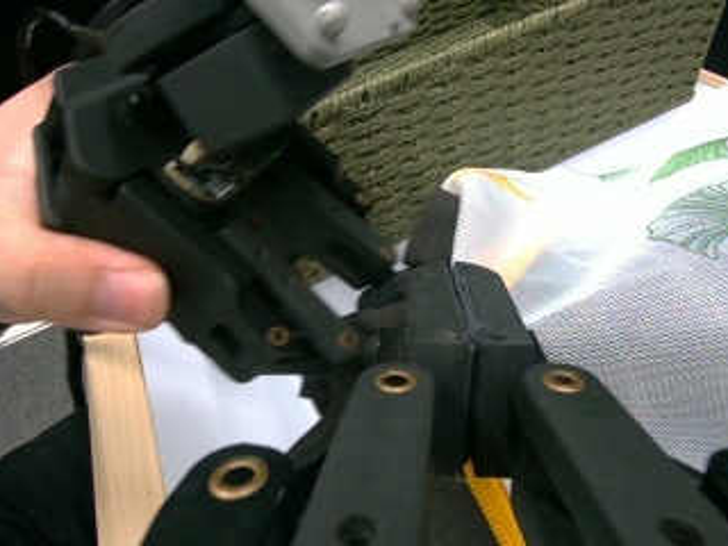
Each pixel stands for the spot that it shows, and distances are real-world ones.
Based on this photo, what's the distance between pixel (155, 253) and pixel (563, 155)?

Roughly 12.9 in in a straight line.

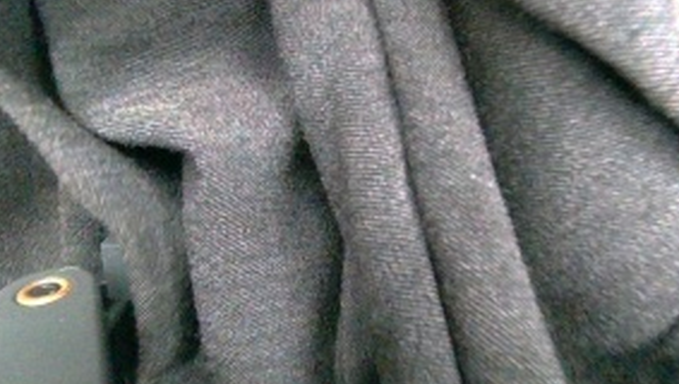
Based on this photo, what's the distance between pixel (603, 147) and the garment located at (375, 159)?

Roughly 1.2 in in a straight line.

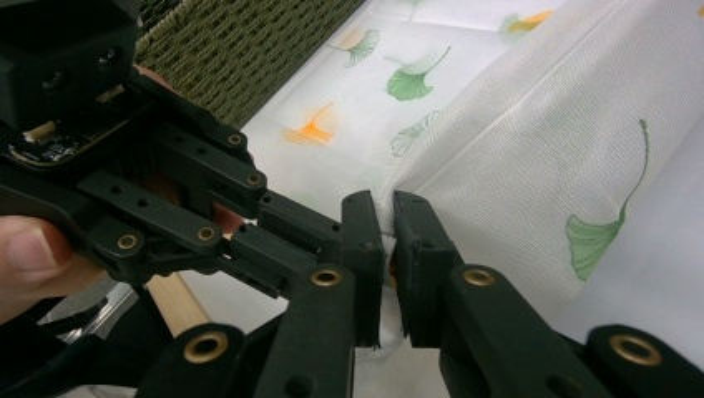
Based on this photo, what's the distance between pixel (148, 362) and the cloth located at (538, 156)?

Roughly 17.0 in in a straight line.

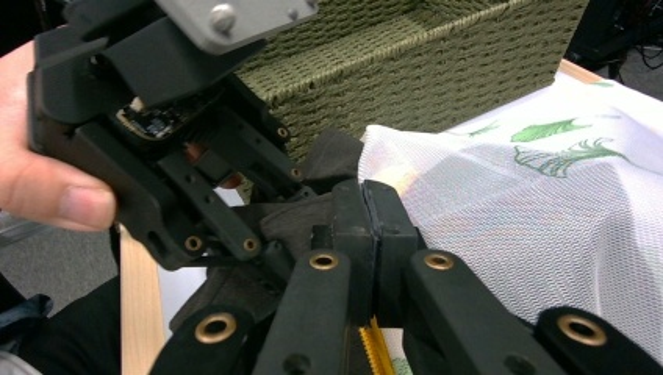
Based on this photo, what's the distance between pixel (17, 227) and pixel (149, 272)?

Roughly 55.3 in in a straight line.

